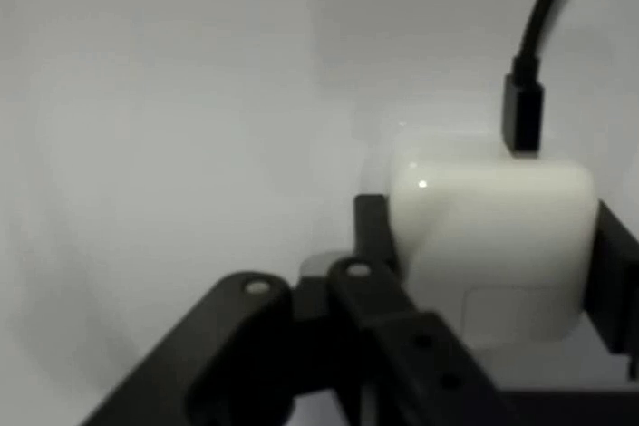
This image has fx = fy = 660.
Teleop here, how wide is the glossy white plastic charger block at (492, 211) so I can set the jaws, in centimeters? 4.3 cm
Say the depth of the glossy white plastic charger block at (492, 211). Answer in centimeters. 14.4 cm
